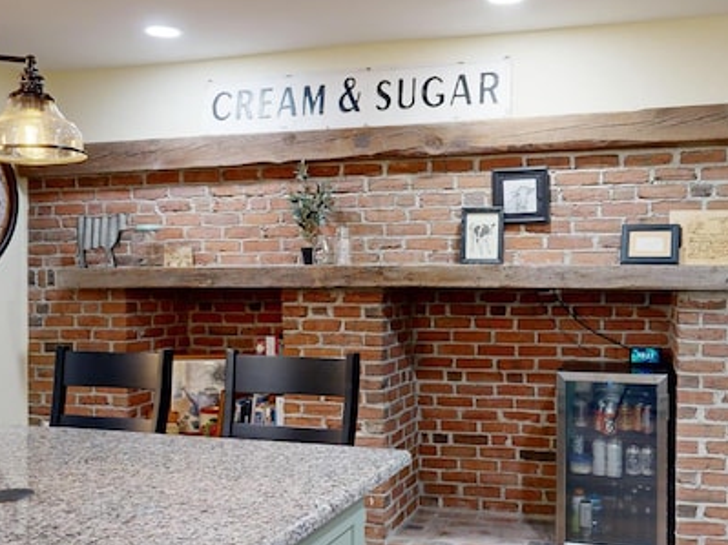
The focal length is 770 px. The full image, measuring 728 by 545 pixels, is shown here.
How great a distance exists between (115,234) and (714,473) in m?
2.96

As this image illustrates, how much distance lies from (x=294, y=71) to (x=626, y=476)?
2.35m

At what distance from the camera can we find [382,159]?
3.49 metres

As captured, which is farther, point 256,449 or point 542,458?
point 542,458

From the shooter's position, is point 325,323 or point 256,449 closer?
point 256,449

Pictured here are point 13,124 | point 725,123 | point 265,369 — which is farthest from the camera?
point 725,123

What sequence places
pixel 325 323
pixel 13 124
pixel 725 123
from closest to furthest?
pixel 13 124 < pixel 725 123 < pixel 325 323

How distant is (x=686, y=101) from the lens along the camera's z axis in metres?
2.98

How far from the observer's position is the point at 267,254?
3.74 m

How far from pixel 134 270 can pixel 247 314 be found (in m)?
0.64

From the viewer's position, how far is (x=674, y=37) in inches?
118

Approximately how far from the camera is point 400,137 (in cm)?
338

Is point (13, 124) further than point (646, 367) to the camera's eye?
No

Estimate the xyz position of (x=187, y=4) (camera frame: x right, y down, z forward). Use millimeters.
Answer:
(-666, -1020, 3013)

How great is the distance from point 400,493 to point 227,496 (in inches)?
86.2

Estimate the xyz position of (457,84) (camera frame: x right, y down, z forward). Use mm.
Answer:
(407, -819, 3320)

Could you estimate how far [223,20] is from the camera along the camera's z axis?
10.5 ft

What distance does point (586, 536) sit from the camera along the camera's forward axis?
319 cm

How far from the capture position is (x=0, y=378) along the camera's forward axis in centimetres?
403

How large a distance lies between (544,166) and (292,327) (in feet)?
4.48

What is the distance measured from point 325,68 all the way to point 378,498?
6.42 feet

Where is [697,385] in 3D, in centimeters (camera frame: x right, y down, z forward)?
(134, 45, 294)

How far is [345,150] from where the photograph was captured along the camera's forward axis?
3475mm
